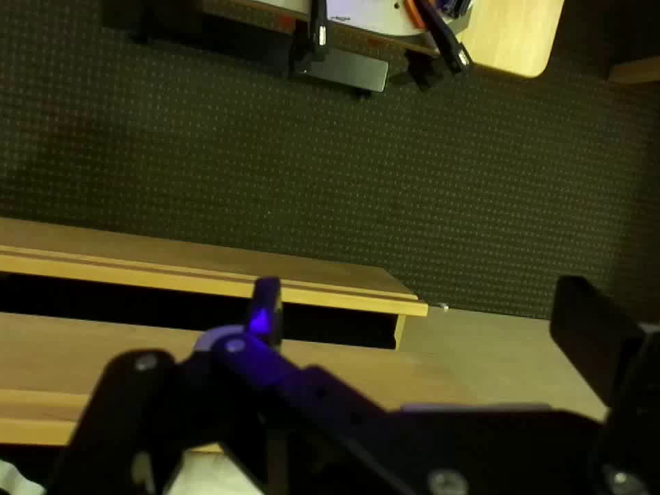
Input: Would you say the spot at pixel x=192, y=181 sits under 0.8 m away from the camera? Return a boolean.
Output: false
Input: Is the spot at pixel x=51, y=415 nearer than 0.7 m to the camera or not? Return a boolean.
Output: true
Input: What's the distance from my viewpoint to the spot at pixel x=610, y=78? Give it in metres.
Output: 1.50 m, roughly.
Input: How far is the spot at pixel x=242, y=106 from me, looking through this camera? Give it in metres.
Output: Roughly 1.28 m from the viewpoint.
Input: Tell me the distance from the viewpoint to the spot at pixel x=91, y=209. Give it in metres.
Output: It's 1.26 m away.
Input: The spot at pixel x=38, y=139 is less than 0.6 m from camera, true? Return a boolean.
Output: false
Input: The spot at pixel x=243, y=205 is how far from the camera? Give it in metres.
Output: About 1.34 m from the camera.
